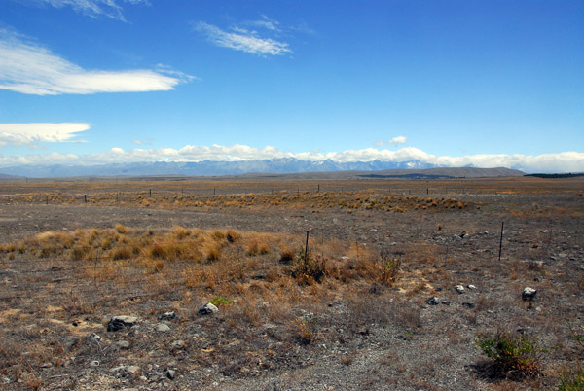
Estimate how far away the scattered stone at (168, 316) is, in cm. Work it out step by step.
Edges: (160, 316), (176, 316)
Real size: about 33.8 cm
Apparent size = 176 - 160 = 16 px
Focal length: about 350 px
Distance from the camera = focal length * real size / apparent size = 350 * 33.8 / 16 = 739.4 cm
